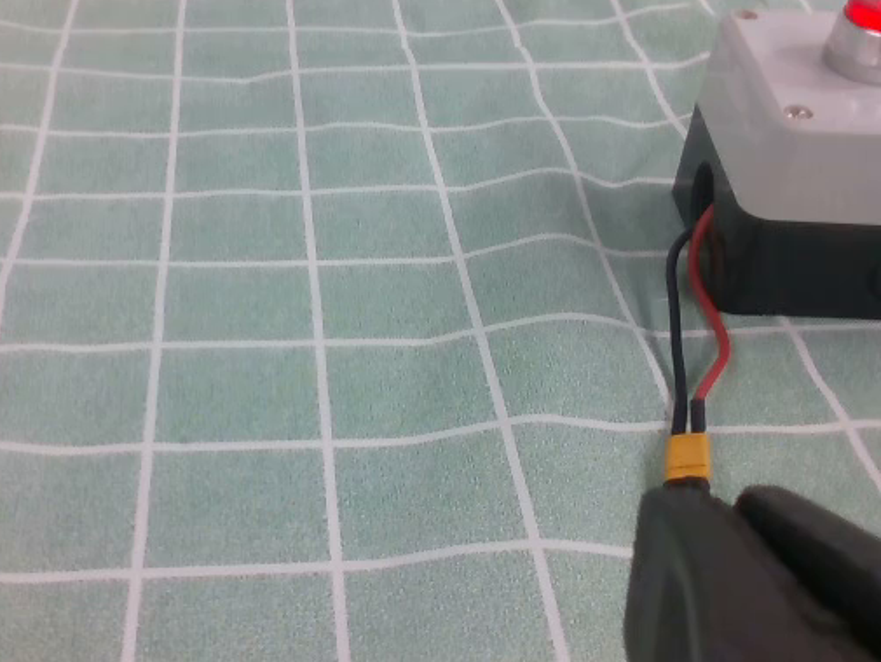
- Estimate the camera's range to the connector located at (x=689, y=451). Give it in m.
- About 0.278m
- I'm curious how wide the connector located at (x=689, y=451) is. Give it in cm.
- About 1.1cm
